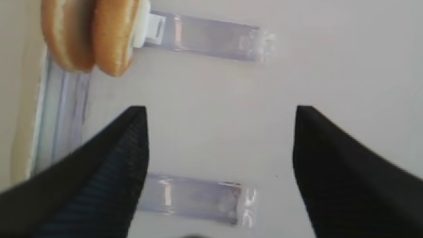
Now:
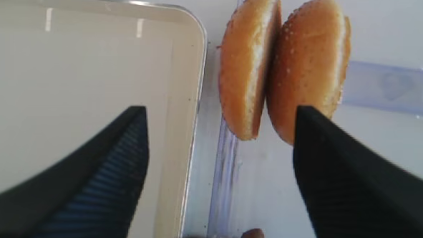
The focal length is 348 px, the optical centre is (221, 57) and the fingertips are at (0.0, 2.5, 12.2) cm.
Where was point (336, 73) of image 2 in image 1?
[127, 12]
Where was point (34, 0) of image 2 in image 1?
out of view
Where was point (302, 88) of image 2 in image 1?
[103, 24]
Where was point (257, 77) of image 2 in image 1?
[63, 14]
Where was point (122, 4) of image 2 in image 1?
out of view
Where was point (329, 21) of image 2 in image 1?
out of view
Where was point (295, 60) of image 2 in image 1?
[100, 3]
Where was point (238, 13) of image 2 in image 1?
out of view
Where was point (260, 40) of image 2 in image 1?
out of view
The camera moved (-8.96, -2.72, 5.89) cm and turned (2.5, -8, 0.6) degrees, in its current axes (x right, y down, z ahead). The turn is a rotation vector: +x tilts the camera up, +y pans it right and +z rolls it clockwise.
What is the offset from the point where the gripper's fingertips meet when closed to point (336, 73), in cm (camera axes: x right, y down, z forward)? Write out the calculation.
Match in image 1: (127, 12)
Lens distortion: small
With the camera's turn undone = (127, 12) rotated by (-2.5, 8, -0.6) degrees = (177, 29)
Shift in x = 177 − 336 = -159 px
Pixels from centre = 177 − 221 = -44 px
Depth = (focal length × move right − pixels from centre × move ahead) / shift = (348 × (-8.96) − (-44) × 5.89) / (-159) = (-3118.08 − (-259.16)) / (-159) = -2858.92 / (-159) = 18.0 cm
Right of the camera = (x − centre x) × depth / focal length = (336 − 221) × 18.0 / 348 = 5.9 cm
Down from the camera = (y − centre y) × depth / focal length = (73 − 57) × 18.0 / 348 = 0.8 cm
From the fingertips = (right, down, depth) − fingertips = (5.9, 0.8, 18.0) − (0.0, 2.5, 12.2) = (5.9, -1.7, 5.8) cm
Between the fingers? no
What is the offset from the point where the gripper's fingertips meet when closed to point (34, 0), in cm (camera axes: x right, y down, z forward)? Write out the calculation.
Match in image 1: out of view, so can't triangulate
Depth by eye ≈ 30.0 cm
Right of the camera ≈ -15.9 cm
Down from the camera ≈ -4.8 cm
From the fingertips = (right, down, depth) − fingertips = (-15.9, -4.8, 30.0) − (0.0, 2.5, 12.2) = (-15.9, -7.3, 17.8) cm
Between the fingers? no
